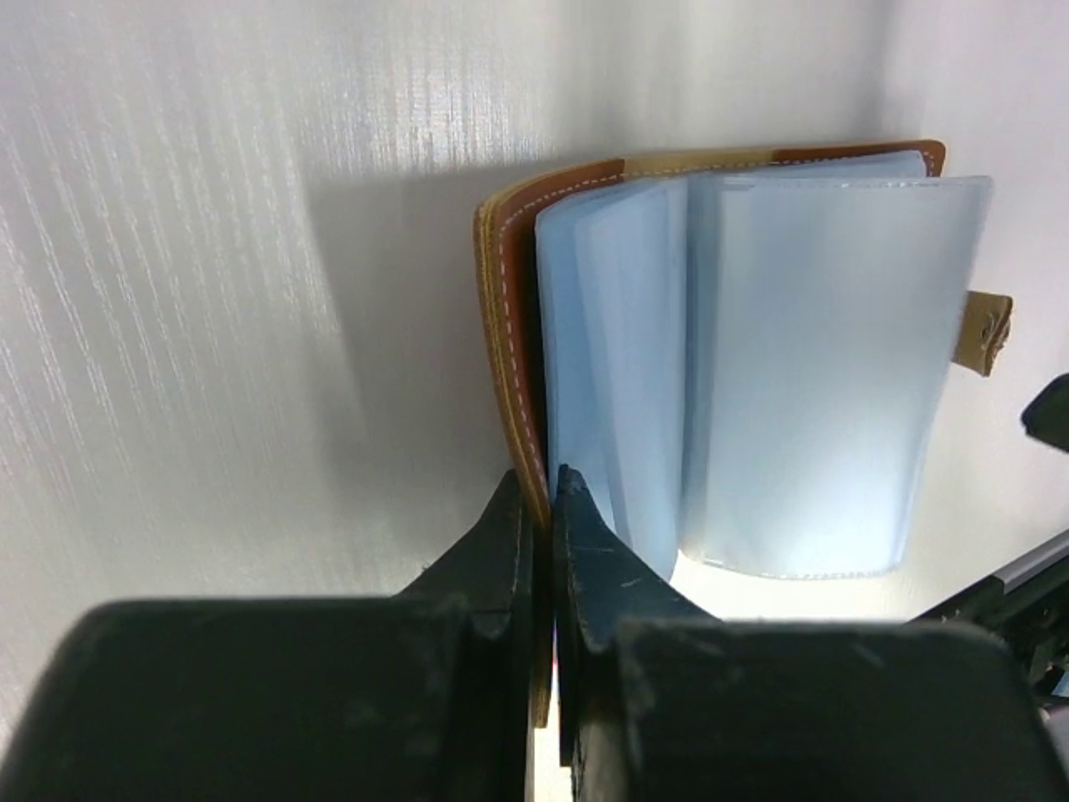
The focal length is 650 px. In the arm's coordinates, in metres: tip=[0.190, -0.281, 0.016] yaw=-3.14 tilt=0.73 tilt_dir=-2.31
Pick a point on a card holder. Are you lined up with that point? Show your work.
Card holder: at (735, 370)
Spot straight below the gripper: (537, 478)
Offset right in the image ≈ 0.039 m
Offset up in the image ≈ 0.026 m
Image right, in the arm's axes = (cos(yaw), sin(yaw)) = (cos(-3.14), sin(-3.14)) = (-1.000, -0.002)
Image up, in the arm's axes = (-sin(yaw), cos(yaw)) = (0.002, -1.000)
Move = offset right · image right + offset up · image up = 0.039 · (-1.000, -0.002) + 0.026 · (0.002, -1.000) = (-0.039, -0.026) m
Goal = tip + move = (0.190, -0.281) + (-0.039, -0.026) = (0.151, -0.307) m
Distance to move = √((-0.039)² + (-0.026)²) = 0.047 m
Lined up (within 0.02 m)? 0.047 ≥ 0.02, so no
